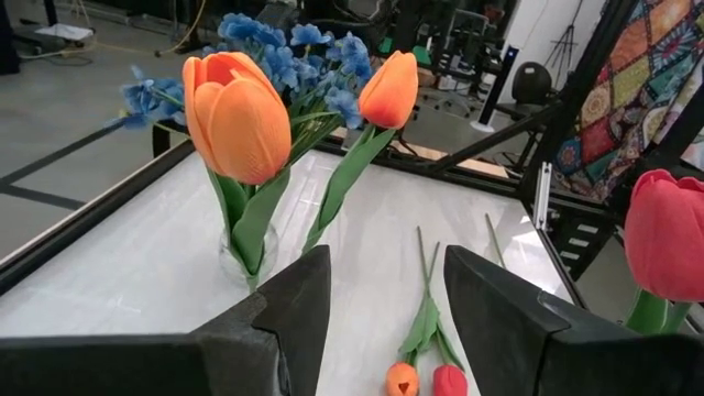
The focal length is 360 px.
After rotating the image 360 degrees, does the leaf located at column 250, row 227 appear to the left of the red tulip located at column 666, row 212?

yes

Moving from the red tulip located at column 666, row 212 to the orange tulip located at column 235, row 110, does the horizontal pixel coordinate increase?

no

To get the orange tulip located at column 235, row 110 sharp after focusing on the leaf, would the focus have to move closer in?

yes

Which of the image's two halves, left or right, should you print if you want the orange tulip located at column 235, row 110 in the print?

left

